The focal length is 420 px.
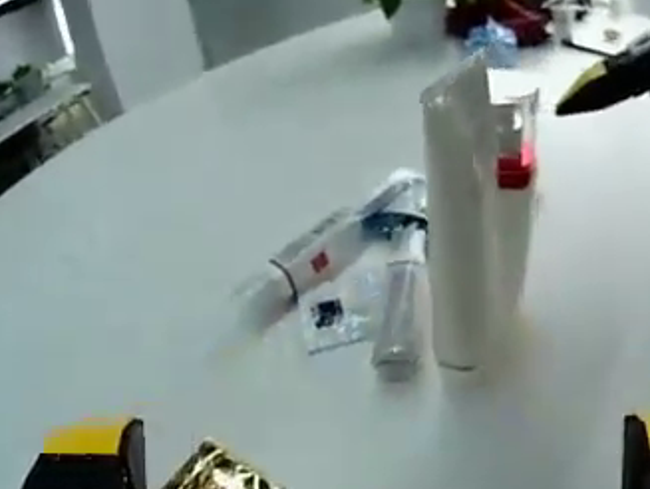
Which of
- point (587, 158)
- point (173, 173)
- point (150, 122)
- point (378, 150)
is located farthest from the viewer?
point (150, 122)

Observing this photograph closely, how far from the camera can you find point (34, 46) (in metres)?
3.568

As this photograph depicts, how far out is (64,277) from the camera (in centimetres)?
43.6

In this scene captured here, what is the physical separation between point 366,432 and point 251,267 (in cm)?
19.2

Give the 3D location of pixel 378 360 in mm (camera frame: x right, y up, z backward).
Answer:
(34, -76, -265)

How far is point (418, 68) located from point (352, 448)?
2.365ft

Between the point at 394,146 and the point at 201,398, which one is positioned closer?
the point at 201,398

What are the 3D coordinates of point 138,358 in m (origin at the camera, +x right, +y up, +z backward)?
(-0.156, -0.093, -0.314)

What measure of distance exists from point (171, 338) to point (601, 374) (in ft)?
1.045

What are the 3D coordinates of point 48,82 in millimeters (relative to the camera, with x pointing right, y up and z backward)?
(-2410, 1357, -2849)

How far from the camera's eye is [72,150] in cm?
87.3

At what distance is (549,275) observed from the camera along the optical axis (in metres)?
0.290

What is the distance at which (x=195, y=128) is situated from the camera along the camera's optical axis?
2.384 ft

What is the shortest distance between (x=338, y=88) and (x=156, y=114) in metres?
0.449

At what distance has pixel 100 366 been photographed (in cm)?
31.5

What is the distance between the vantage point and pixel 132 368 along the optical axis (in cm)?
30.8

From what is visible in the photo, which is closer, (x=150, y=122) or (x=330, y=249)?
(x=330, y=249)

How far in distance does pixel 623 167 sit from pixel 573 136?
90mm

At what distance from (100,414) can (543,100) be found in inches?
26.27

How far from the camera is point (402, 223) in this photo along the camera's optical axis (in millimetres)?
370

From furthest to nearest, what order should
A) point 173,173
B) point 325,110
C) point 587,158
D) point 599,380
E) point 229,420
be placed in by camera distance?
point 325,110 > point 173,173 > point 587,158 > point 229,420 > point 599,380

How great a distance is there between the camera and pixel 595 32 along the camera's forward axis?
86.0cm

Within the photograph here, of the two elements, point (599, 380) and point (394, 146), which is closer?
point (599, 380)
